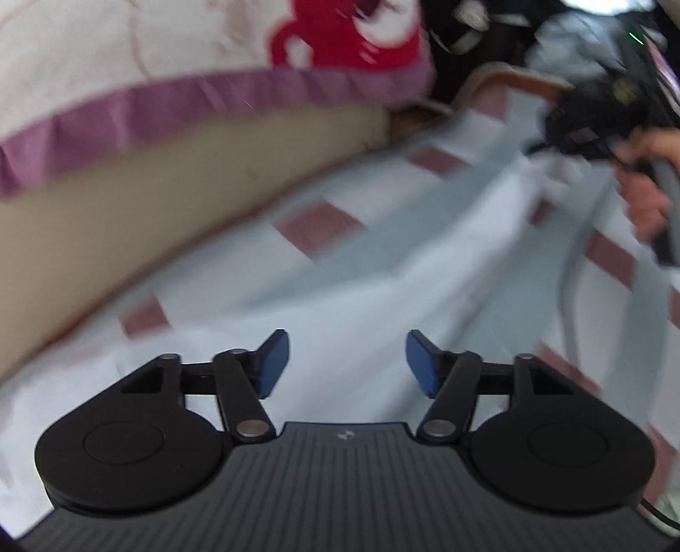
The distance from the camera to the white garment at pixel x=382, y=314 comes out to 24.0 centimeters.
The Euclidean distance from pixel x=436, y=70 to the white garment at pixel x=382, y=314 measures 45.2 centimeters.
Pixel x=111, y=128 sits 16.9 centimeters from the camera.
